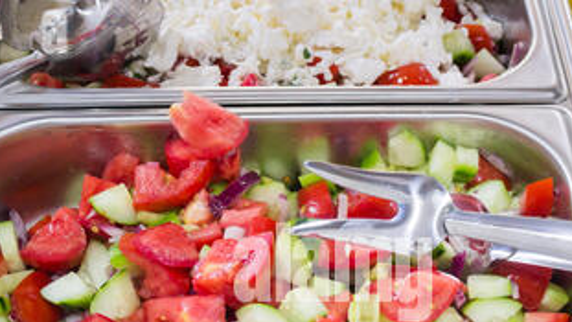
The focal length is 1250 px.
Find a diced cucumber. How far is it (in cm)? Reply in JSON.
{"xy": [491, 313], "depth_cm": 58.5}
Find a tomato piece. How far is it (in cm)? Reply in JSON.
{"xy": [416, 297], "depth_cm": 57.5}
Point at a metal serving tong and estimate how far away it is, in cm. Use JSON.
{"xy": [525, 236], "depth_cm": 53.9}
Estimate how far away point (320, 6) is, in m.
0.69
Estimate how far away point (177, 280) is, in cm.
59.0
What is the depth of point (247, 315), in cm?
57.4
